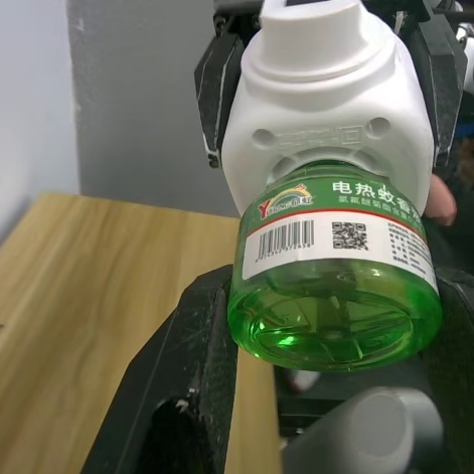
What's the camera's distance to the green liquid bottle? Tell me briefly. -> Roughly 6.5 cm.
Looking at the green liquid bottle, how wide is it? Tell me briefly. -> Probably around 3.8 cm.
